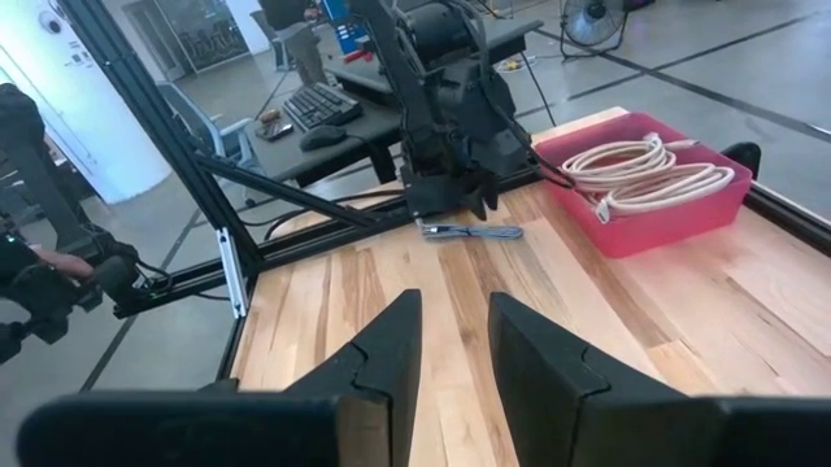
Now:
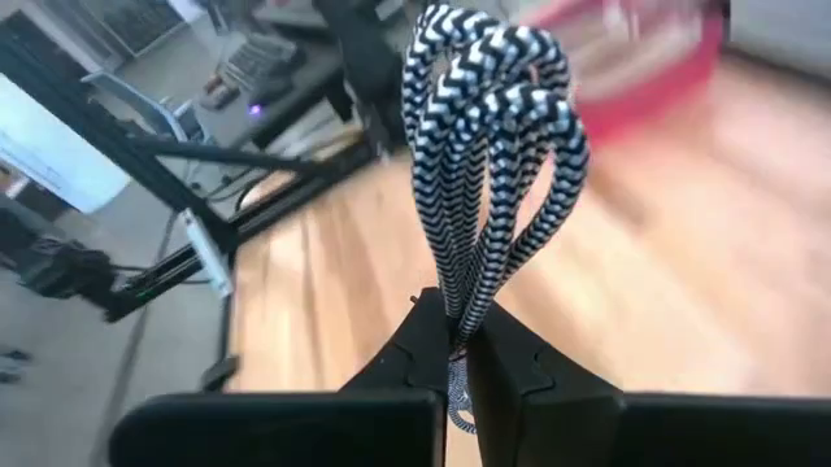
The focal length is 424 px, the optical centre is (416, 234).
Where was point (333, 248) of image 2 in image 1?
[352, 296]
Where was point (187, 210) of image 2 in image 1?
[224, 229]
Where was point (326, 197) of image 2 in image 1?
[355, 246]
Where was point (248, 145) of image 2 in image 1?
[291, 180]
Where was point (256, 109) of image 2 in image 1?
[306, 149]
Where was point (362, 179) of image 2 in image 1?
[393, 237]
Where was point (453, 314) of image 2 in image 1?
on the gripper
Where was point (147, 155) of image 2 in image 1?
[206, 172]
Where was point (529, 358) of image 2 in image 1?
on the gripper
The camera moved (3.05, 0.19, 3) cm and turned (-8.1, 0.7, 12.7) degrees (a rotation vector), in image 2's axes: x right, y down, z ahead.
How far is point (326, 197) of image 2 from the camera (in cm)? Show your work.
Same point in image 1: (355, 246)
Lens distortion: small
With the camera's turn undone = (355, 246) rotated by (8.1, -0.7, -12.7) degrees = (347, 200)
Shift in x = 347 - 326 = 21 px
Pixels from centre = 347 - 416 = -69 px
Depth = (focal length · move right - pixels from centre · move ahead) / shift = (424 · 3.05 - (-69) · 3) / 21 = (1293.2 - (-207)) / 21 = 1500.2 / 21 = 71.4 cm
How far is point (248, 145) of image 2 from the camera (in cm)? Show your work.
Same point in image 1: (291, 180)
Lens distortion: small
With the camera's turn undone = (291, 180) rotated by (8.1, -0.7, -12.7) degrees = (267, 148)
Shift in x = 267 - 248 = 19 px
Pixels from centre = 267 - 416 = -149 px
Depth = (focal length · move right - pixels from centre · move ahead) / shift = (424 · 3.05 - (-149) · 3) / 19 = (1293.2 - (-447)) / 19 = 1740.2 / 19 = 91.6 cm
